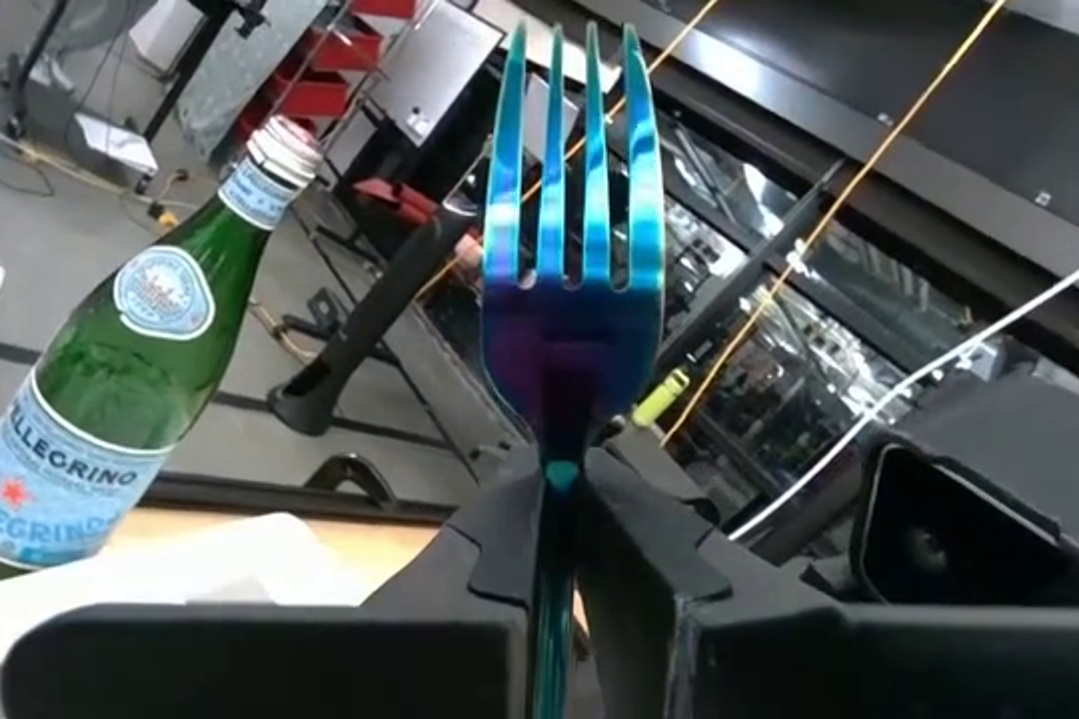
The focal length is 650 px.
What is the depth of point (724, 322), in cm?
340.7
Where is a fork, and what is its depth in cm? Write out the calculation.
Pixel: (568, 332)
Endpoints: (486, 370), (650, 370)
Apparent size = 650 - 486 = 164 px
Real size: about 2.3 cm
Depth = focal length * real size / apparent size = 650 * 2.3 / 164 = 9.1 cm
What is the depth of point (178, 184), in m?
3.390
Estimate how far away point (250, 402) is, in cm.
247.8
